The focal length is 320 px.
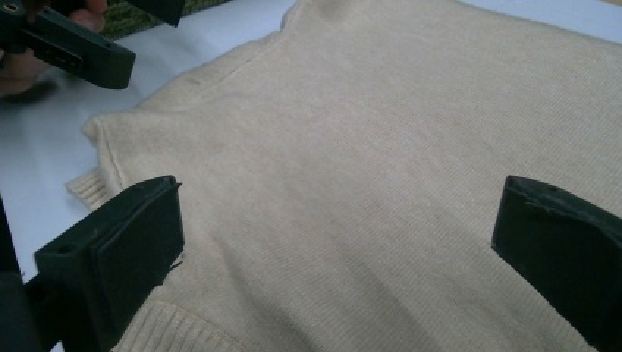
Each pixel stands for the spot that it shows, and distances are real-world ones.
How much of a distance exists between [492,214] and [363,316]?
0.263 ft

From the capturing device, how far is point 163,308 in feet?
0.42

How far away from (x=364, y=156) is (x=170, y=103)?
4.79 inches

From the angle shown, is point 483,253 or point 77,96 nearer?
point 483,253

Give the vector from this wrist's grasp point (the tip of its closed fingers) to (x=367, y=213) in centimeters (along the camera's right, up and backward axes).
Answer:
(1.9, -1.2, -4.2)

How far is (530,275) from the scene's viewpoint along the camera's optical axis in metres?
0.08

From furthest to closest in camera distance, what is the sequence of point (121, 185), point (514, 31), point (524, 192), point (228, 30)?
1. point (228, 30)
2. point (514, 31)
3. point (121, 185)
4. point (524, 192)

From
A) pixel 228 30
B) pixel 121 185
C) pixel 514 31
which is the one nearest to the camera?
pixel 121 185

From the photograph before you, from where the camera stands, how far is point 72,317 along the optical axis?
5.8cm

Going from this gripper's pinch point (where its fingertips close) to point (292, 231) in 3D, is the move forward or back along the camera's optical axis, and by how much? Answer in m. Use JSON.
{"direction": "forward", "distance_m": 0.039}

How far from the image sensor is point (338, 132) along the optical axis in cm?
18.7

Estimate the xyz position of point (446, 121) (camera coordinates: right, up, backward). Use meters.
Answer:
(0.082, 0.033, -0.191)

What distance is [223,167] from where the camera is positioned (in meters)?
0.17

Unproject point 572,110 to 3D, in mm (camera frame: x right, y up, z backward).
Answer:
(145, 36, -175)

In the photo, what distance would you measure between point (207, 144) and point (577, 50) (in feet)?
0.76

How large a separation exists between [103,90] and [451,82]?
255mm

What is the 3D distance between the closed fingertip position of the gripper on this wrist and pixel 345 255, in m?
0.04

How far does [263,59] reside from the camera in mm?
216

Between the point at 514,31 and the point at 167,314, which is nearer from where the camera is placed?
the point at 167,314

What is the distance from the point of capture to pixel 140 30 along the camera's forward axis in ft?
1.00

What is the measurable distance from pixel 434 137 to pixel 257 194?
0.348 ft

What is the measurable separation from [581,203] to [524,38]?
0.20 meters

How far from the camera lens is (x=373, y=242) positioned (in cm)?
14.5

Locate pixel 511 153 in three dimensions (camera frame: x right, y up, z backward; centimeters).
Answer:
(10.9, 1.2, -17.2)

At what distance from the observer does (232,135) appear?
18.3cm

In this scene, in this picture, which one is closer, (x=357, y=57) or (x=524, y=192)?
(x=524, y=192)

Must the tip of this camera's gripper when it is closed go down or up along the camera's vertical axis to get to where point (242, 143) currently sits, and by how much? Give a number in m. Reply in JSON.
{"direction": "up", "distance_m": 0.025}
